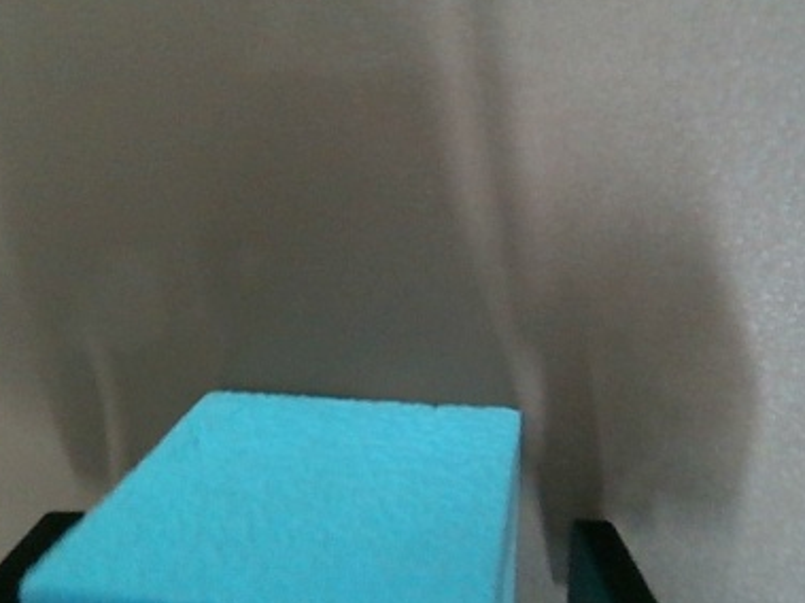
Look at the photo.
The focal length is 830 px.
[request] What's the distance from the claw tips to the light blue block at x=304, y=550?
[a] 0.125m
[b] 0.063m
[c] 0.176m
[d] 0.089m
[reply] [b] 0.063m
